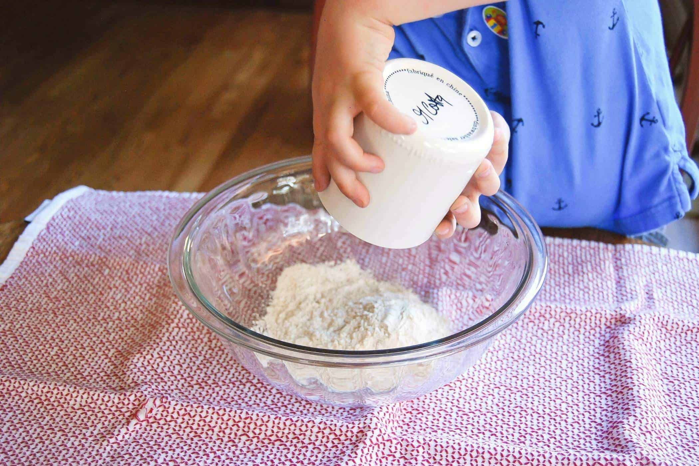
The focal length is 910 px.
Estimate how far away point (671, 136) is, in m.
0.682
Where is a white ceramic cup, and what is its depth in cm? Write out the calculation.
Pixel: (416, 156)
Edge pixels: (374, 244), (455, 75)
Span in pixels = sqrt((455 - 374)**2 + (244 - 75)**2) = 187 px
Actual span ~ 9.8 cm
Depth = focal length * actual span / span in pixels = 910 * 9.8 / 187 = 47.7 cm
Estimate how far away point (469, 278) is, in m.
0.619
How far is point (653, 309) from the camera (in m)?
0.612
